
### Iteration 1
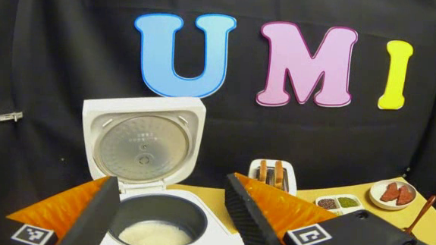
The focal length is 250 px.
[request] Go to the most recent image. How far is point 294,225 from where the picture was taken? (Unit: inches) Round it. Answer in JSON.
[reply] {"value_in": 4}

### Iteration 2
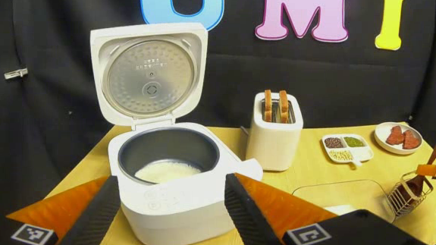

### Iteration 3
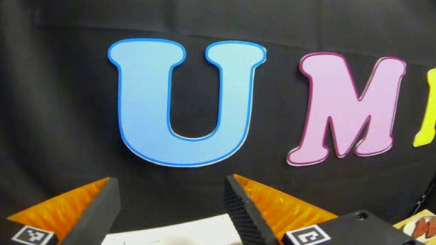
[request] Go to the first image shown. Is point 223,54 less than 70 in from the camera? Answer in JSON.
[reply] {"value": true}
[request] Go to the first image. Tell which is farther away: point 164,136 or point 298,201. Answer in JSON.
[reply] {"value": "point 164,136"}
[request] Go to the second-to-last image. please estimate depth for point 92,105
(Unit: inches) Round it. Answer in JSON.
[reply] {"value_in": 34}
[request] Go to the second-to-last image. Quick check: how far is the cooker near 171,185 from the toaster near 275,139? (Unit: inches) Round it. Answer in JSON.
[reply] {"value_in": 13}
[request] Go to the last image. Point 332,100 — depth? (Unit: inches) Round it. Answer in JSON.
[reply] {"value_in": 21}
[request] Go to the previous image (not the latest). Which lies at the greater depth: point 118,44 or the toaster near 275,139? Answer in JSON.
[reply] {"value": "toaster near 275,139"}
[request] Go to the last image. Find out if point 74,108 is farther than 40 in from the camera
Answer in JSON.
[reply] {"value": false}
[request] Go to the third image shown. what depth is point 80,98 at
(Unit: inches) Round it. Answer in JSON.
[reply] {"value_in": 17}
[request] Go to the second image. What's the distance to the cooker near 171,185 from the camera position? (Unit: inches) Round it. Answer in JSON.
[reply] {"value_in": 14}
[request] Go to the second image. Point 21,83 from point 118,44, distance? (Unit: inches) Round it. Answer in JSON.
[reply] {"value_in": 27}
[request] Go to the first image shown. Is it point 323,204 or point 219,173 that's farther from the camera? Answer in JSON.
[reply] {"value": "point 219,173"}
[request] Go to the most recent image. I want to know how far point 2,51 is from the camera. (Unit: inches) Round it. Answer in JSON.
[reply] {"value_in": 15}
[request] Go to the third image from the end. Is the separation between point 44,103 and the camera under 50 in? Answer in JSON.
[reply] {"value": true}
